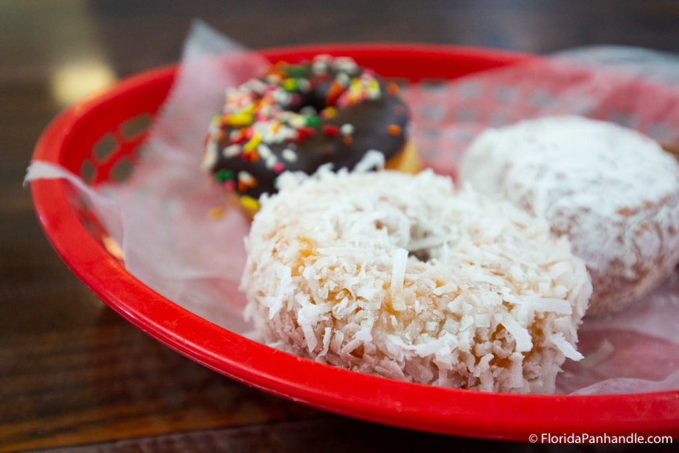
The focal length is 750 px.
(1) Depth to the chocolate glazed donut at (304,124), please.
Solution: 9.9 inches.
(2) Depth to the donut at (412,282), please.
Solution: 7.0 inches.
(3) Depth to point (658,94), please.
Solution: 11.3 inches.
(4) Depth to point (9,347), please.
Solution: 8.3 inches.
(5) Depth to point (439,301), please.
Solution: 6.9 inches.
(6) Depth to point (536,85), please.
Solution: 12.2 inches.
